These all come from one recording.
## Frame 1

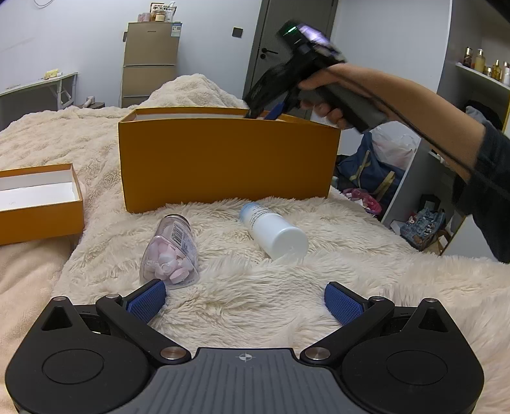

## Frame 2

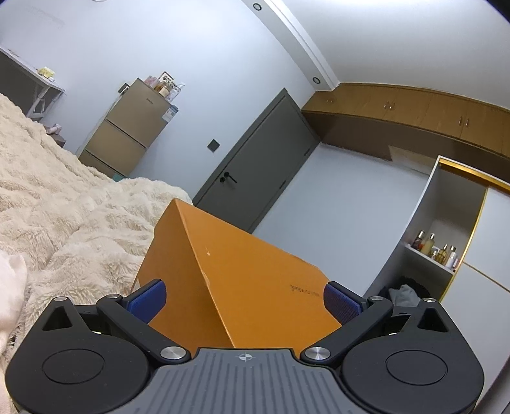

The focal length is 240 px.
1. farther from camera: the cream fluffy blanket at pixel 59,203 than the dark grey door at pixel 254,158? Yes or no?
No
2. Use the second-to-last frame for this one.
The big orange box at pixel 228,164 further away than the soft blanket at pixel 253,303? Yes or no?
Yes
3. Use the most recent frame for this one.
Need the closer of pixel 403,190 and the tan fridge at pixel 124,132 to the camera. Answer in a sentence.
Measured from the camera, the closer of pixel 403,190 and the tan fridge at pixel 124,132 is the tan fridge at pixel 124,132.
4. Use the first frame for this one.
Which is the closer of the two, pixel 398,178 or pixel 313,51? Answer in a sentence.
Looking at pixel 398,178 and pixel 313,51, what sits nearer the lens is pixel 313,51.
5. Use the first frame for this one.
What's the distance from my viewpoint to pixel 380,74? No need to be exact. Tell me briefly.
Pixel 380,74 appears at a camera distance of 233 millimetres.
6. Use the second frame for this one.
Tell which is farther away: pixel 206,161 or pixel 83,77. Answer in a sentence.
Between pixel 83,77 and pixel 206,161, the one that lies farther from the camera is pixel 206,161.
